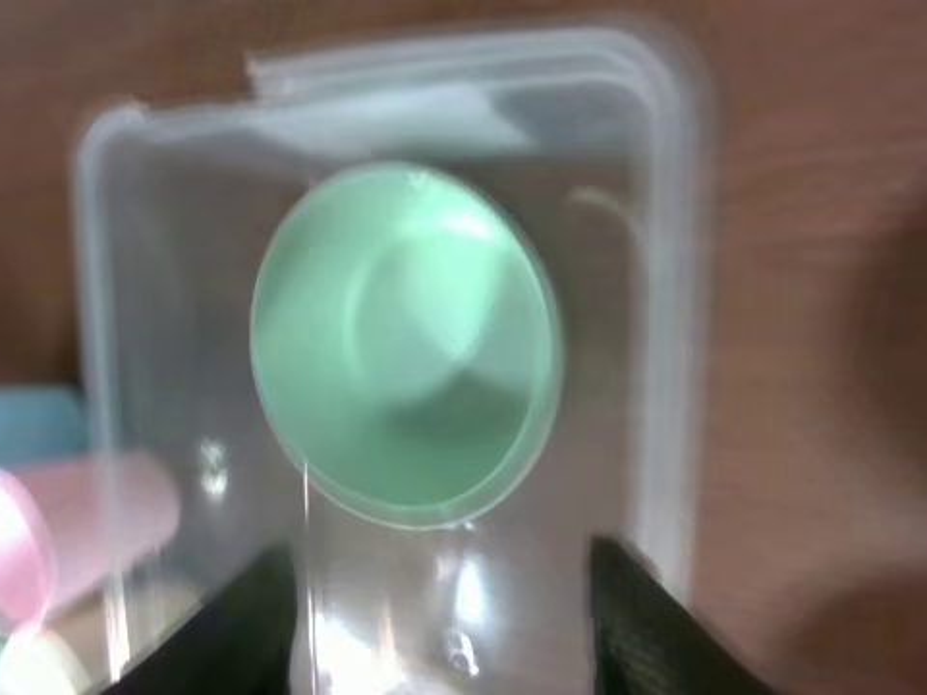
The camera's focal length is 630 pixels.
Prompt: To put the green cup at <408, 358> where the pink cup at <35, 543> is, should it go right or left in the photo?
Response: left

Prompt: Going by the photo, to move the container at <545, 112> to where the pink cup at <35, 543> is, would you go right or left?
Response: left

Prompt: If the robot picked up the container at <545, 112> and set it down at the pink cup at <35, 543>, would the object move farther from the camera or closer to the camera?
Response: farther

Prompt: In camera depth, does carrying the container at <545, 112> to the green cup at <408, 358> take it farther from the lens or closer to the lens?
Response: farther

Prompt: Answer up or down. In the frame, which way is the pink cup at <35, 543> from the green cup at <408, 358>?
Response: down

